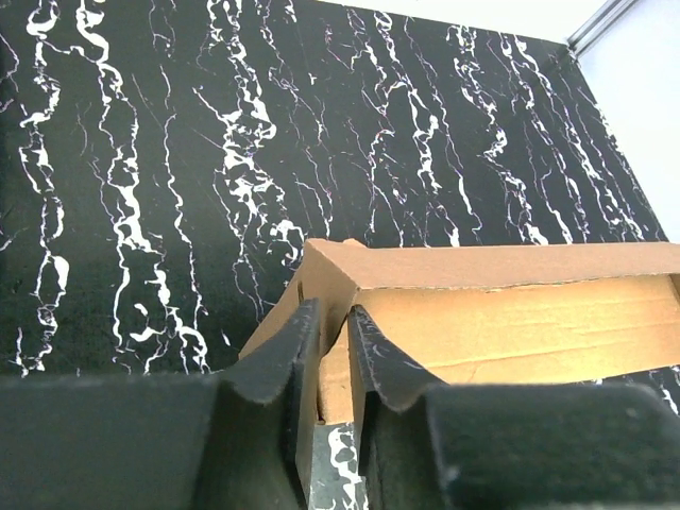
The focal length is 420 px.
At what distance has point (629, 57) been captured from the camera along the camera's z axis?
690 millimetres

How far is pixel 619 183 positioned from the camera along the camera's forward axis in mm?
616

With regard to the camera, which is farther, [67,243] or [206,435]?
[67,243]

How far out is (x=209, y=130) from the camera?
398 millimetres

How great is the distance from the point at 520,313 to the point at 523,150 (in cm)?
41.3

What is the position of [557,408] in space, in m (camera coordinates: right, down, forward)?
(0.017, 0.012, 0.032)

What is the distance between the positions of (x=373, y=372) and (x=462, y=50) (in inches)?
24.97

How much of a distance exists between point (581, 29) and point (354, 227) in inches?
25.72

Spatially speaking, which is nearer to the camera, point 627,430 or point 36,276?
point 627,430

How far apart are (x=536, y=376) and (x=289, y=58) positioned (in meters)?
0.42

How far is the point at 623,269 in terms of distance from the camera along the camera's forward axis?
0.21m

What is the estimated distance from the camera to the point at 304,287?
171 millimetres

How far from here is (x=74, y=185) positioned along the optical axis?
13.18 inches

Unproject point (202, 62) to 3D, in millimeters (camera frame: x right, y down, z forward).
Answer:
(-144, -204, 425)

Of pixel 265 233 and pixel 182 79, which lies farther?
pixel 182 79

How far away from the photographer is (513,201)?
0.52 m

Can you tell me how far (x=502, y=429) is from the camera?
31 mm

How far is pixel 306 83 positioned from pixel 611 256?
0.36m

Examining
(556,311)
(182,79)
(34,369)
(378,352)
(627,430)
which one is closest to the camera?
(627,430)

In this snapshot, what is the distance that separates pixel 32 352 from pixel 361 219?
0.29 m

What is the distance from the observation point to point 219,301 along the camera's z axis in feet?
1.12

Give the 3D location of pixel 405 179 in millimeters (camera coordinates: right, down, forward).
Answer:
(71, -89, 464)

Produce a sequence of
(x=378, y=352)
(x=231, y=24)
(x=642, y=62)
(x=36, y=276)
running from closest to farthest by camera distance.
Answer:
(x=378, y=352), (x=36, y=276), (x=231, y=24), (x=642, y=62)
